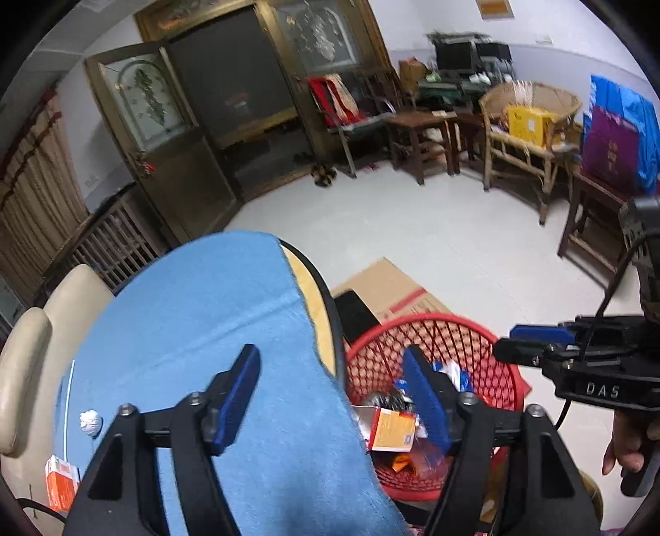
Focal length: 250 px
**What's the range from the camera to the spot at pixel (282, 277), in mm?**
around 416 mm

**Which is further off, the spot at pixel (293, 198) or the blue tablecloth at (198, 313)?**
the spot at pixel (293, 198)

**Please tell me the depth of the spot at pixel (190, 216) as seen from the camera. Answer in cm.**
around 182.2 cm

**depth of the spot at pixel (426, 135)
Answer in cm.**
around 177.1 cm

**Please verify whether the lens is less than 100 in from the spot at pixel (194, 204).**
yes

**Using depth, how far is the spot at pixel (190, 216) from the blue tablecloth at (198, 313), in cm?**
around 177.5 cm

